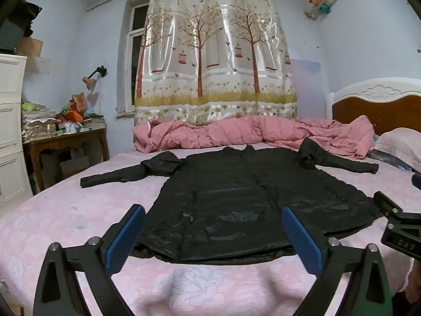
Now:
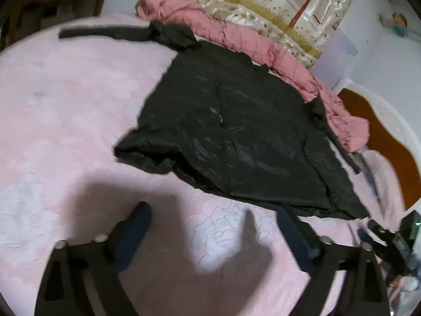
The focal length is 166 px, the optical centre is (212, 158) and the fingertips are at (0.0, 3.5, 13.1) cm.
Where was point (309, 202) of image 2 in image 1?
[262, 248]
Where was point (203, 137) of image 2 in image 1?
[168, 234]
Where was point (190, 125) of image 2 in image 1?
[161, 230]
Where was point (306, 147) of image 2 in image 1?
[279, 200]
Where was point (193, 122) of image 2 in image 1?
[165, 227]
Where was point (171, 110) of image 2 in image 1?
[154, 224]
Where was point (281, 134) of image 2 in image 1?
[243, 205]
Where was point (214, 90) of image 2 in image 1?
[191, 199]
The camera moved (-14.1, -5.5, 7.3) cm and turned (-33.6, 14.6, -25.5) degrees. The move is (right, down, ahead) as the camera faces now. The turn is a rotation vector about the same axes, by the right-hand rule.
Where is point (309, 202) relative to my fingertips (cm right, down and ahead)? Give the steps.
In image 1: (262, 248)
Lens distortion: too large to triangulate
Depth by eye ≈ 16.8 cm
Right of the camera ≈ 11.5 cm
Down from the camera ≈ 5.2 cm
Offset = (right, down, depth) − fingertips = (11.5, 5.2, 16.8) − (0.0, 3.5, 13.1) = (11.5, 1.7, 3.7) cm
If I closed now, would that point be between the fingertips? no
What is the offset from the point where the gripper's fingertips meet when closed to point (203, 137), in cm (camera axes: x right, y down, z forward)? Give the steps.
In image 1: (168, 234)
Lens distortion: too large to triangulate
Depth by eye ≈ 16.7 cm
Right of the camera = (x − centre x) × depth / focal length = (203 − 212) × 16.7 / 166 = -0.9 cm
Down from the camera = (y − centre y) × depth / focal length = (137 − 158) × 16.7 / 166 = -2.1 cm
Offset = (right, down, depth) − fingertips = (-0.9, -2.1, 16.7) − (0.0, 3.5, 13.1) = (-0.9, -5.6, 3.6) cm
If I closed now, would that point be between the fingertips? no
